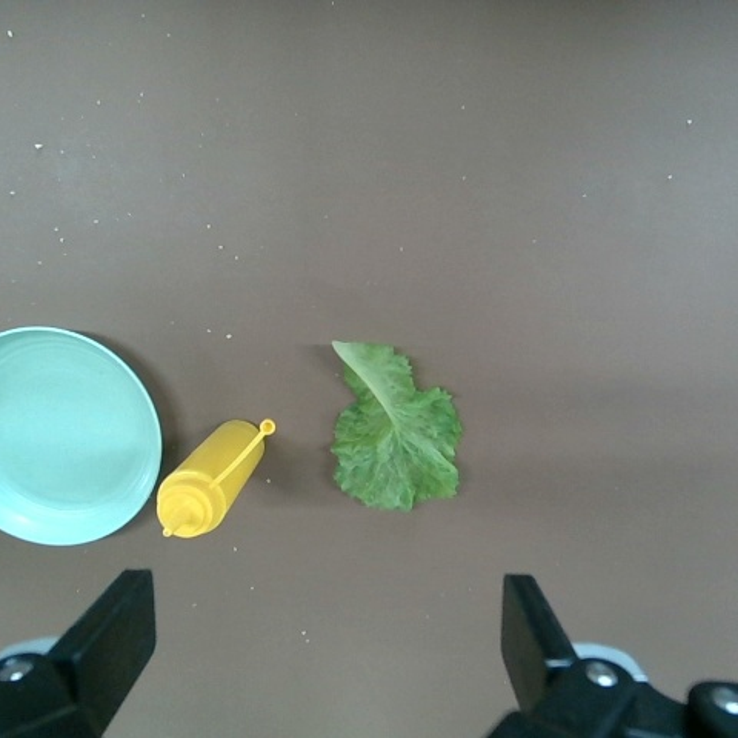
Distance from the fingertips to the yellow squeeze bottle at (x=196, y=495): 25.2 cm.
Compared with the jaws, the leaf at (x=397, y=437) is off to the right.
The fingertips would draw even with the leaf at (x=397, y=437) after a forward move of 35.6 cm.
